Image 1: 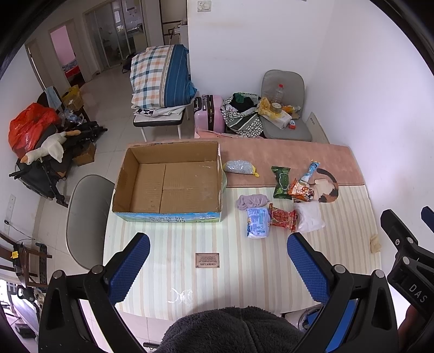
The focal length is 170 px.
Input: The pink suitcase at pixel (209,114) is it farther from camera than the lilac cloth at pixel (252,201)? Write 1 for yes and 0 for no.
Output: 1
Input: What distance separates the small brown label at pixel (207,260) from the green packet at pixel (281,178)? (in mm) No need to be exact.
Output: 413
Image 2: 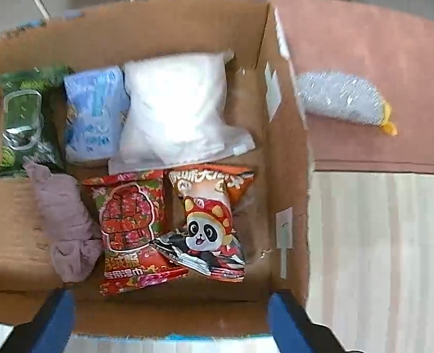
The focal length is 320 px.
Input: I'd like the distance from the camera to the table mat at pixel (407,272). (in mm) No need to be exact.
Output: 314
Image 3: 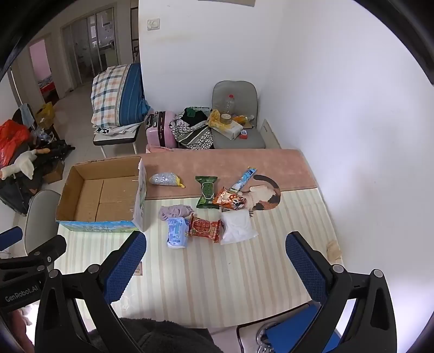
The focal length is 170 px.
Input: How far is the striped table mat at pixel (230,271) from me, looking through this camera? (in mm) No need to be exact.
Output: 503
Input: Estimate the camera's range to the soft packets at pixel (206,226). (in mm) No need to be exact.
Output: 568
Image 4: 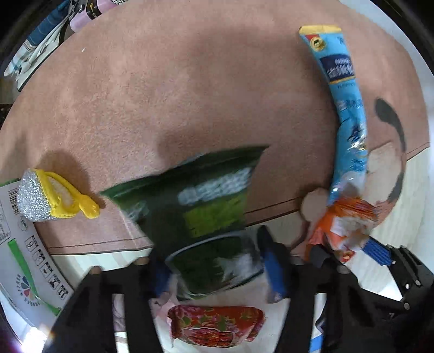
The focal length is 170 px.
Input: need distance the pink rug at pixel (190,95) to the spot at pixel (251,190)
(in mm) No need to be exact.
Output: 59
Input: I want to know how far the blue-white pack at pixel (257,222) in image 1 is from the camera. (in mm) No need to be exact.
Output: 547
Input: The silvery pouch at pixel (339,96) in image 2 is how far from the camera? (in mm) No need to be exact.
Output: 325
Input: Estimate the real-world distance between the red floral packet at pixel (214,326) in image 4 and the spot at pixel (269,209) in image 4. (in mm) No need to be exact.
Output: 141
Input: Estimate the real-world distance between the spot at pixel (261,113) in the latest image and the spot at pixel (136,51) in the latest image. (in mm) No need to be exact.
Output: 80
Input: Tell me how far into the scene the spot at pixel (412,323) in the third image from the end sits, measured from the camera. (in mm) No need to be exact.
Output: 299
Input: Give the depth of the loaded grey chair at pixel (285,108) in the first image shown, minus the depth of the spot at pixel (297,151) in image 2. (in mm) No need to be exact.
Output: 1041
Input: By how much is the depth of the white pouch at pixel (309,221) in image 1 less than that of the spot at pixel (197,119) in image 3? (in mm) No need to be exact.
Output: 836
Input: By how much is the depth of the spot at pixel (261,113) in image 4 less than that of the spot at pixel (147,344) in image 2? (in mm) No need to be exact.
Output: 205
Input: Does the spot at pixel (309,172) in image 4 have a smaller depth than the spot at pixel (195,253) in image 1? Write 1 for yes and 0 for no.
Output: 1
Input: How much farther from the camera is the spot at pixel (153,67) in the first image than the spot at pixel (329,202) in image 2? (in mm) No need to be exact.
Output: 711
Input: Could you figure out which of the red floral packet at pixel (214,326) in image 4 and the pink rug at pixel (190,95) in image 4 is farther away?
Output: red floral packet
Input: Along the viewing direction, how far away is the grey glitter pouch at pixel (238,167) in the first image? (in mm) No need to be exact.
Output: 657
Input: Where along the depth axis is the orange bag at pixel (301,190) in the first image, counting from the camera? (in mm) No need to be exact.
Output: 616
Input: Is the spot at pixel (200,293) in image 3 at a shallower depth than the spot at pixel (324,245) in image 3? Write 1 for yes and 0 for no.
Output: 1
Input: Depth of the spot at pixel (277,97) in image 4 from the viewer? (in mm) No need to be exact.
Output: 75
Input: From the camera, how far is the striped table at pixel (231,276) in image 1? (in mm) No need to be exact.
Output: 491
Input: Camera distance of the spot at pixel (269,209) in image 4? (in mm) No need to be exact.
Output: 95
